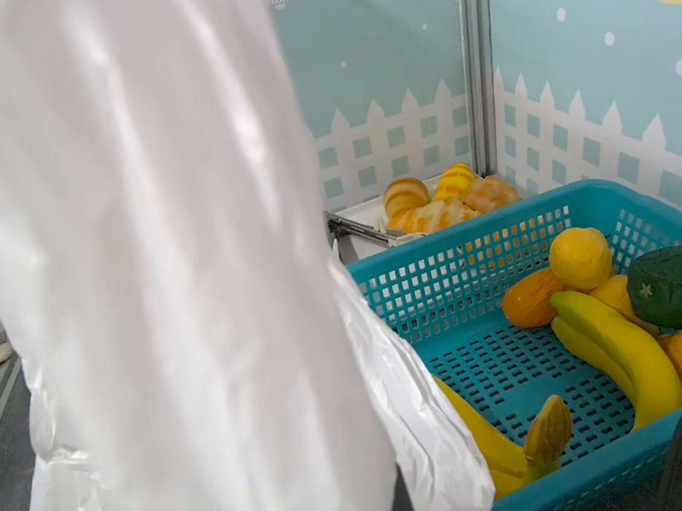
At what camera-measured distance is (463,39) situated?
2.444 ft

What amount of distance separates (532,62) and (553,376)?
0.415 m

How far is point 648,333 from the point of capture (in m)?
0.376

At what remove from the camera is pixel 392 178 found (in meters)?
0.824

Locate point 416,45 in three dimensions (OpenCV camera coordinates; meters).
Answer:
(0.120, -0.308, 0.732)

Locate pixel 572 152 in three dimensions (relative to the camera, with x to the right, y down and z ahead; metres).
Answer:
(0.314, -0.131, 0.631)

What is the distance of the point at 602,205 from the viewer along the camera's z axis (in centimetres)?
49.6

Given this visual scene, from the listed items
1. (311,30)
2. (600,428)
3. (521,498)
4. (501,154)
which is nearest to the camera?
(521,498)

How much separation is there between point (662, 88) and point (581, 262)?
0.648ft

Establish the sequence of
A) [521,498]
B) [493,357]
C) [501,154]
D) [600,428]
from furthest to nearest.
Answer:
[501,154], [493,357], [600,428], [521,498]

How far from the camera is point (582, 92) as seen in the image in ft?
1.886

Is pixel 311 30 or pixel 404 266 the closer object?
pixel 404 266

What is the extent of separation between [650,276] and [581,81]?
28.5 cm

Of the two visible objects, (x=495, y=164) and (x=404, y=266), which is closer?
(x=404, y=266)

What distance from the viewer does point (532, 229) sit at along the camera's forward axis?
50.1cm

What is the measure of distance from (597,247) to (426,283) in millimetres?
165

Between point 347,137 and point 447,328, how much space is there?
0.371 m

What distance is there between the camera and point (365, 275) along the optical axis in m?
0.474

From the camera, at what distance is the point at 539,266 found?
51.6 cm

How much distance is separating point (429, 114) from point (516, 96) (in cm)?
14.2

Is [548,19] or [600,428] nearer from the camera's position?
[600,428]

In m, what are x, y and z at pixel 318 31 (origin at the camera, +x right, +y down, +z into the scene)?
(-0.030, -0.304, 0.686)

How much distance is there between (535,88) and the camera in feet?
2.165
